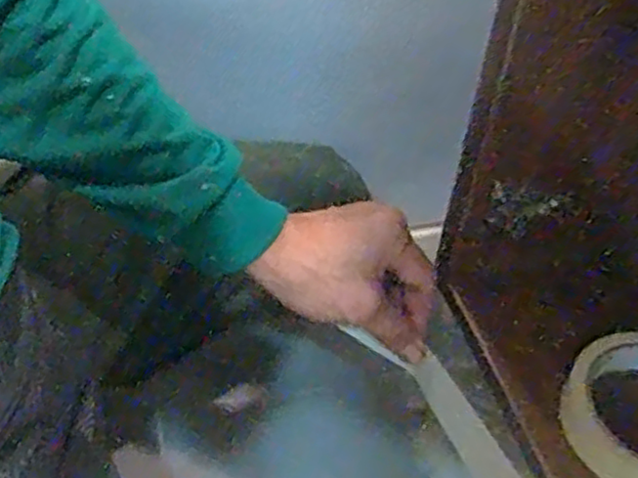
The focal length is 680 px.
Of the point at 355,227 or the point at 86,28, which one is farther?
the point at 355,227

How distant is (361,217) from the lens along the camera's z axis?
1.382ft

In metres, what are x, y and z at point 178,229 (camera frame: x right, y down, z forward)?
(-0.082, -0.006, 0.391)

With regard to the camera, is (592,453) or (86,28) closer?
(86,28)

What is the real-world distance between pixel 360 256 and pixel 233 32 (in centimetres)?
25.0

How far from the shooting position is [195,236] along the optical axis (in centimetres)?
39.2

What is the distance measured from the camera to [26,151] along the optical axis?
36.4 cm

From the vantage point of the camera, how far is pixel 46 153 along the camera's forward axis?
0.37m

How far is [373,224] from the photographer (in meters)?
0.42

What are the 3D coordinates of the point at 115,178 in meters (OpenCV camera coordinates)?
(-0.116, -0.035, 0.376)

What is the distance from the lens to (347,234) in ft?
1.35

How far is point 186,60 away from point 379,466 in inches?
16.09

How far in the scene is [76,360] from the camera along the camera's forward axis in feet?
2.07

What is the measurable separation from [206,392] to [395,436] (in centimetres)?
18.2

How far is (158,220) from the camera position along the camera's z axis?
1.278ft

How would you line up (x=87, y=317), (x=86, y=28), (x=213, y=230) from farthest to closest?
(x=87, y=317) → (x=213, y=230) → (x=86, y=28)

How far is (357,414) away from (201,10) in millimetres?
402

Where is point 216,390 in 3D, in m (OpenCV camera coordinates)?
(-0.104, 0.150, 0.678)

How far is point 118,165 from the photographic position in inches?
14.69

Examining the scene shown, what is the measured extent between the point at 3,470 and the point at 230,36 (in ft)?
1.24

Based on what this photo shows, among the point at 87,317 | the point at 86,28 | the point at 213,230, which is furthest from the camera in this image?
the point at 87,317

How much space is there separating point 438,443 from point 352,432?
77 millimetres
